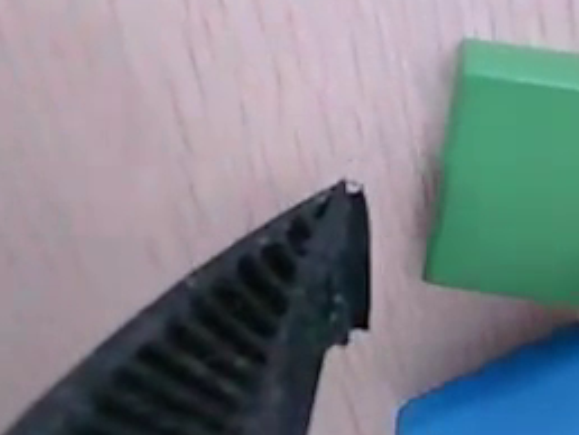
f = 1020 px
[request] Estimate the distance from the camera to the small blue triangle at (x=550, y=413). Report lengths in metres. Round it. Leave out the unit.
[reply] 0.16
[request] So how far away from us is the green square at (x=577, y=176) in this picture? Report lengths in metres. Round it. Leave out the unit.
[reply] 0.13
[request] Along the viewing direction, how far away is the surface at (x=494, y=95)? Report lengths in metres. Round it. Leave out the unit.
[reply] 0.13
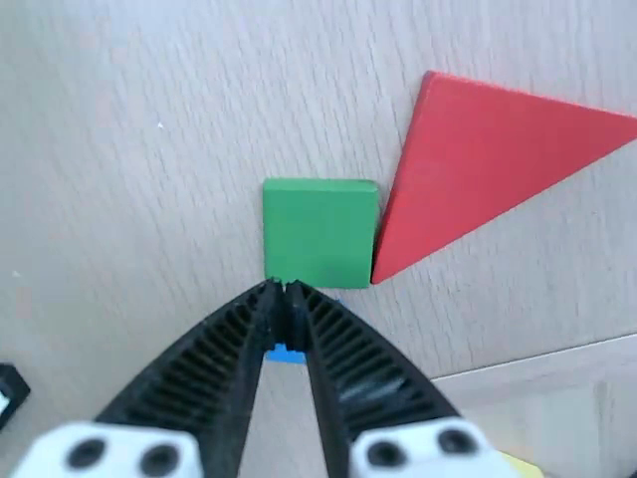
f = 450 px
[request] Estimate the distance from the camera to the red triangle at (x=493, y=160). Report lengths in metres. Round it. Leave out the unit.
[reply] 0.14
[request] So how far away from us is the surface at (x=456, y=233) in this picture? Report lengths in metres. Round it. Leave out the unit.
[reply] 0.15
[request] Along the viewing direction, how far away is the green square at (x=321, y=231)? Report lengths in metres. Round it. Leave out the unit.
[reply] 0.15
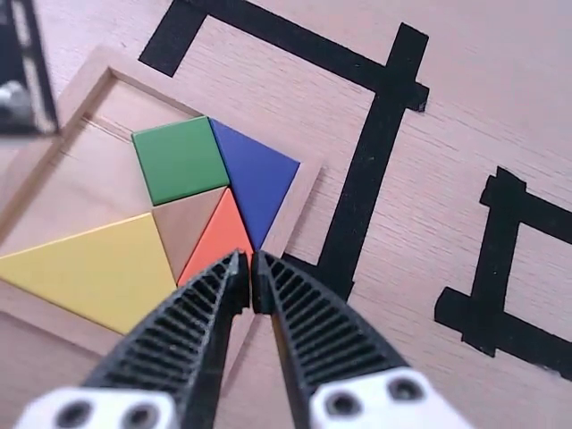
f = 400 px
[request] Estimate the distance from the camera to the tray at (x=80, y=179). Report lengths in metres. Round it. Leave out the unit.
[reply] 0.18
[request] So how far away from us is the surface at (x=222, y=178) in this picture? Report lengths in metres. Round it. Leave out the unit.
[reply] 0.19
[request] Along the viewing direction, how far away is the surface at (x=13, y=285)? Report lengths in metres. Round it. Leave out the unit.
[reply] 0.16
